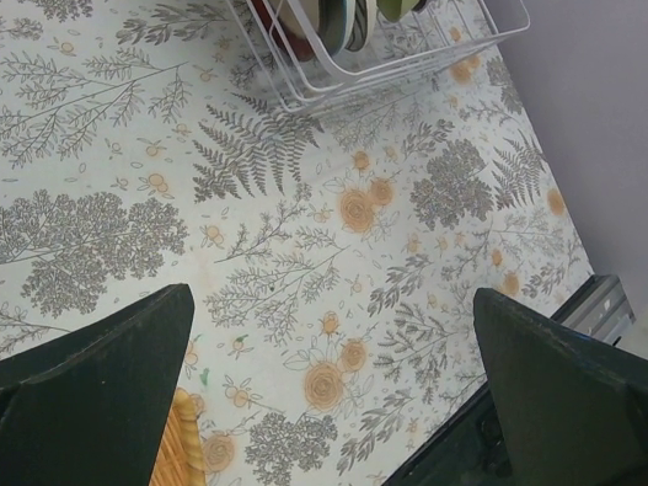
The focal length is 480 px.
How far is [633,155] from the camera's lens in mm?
645

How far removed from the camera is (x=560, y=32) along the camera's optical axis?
2.151 feet

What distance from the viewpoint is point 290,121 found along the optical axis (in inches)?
18.30

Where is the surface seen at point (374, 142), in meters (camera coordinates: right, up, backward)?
(0.054, 0.109, -0.518)

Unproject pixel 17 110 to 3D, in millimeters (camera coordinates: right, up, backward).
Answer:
(-215, 93, -340)

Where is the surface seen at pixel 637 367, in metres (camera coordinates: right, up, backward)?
(0.056, -0.022, -0.084)

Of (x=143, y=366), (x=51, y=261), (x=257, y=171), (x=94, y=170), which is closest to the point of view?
(x=143, y=366)

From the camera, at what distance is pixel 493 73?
0.67 metres

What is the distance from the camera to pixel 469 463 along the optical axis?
495 mm

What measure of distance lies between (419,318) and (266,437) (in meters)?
0.20

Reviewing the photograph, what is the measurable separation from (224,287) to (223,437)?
0.378ft

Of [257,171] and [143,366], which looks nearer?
[143,366]

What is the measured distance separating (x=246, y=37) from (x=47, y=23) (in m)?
0.16

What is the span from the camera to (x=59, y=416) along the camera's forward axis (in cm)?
8.1

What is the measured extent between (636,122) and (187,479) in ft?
2.21

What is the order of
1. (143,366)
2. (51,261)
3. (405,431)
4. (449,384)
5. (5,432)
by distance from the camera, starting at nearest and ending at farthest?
(5,432) < (143,366) < (51,261) < (405,431) < (449,384)

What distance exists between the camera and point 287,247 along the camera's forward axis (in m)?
0.43

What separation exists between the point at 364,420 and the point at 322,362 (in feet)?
0.23

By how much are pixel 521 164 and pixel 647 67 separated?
190 millimetres

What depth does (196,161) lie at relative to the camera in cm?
40.3

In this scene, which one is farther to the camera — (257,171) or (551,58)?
(551,58)

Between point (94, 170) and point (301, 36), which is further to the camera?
point (301, 36)

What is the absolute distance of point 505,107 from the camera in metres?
0.67
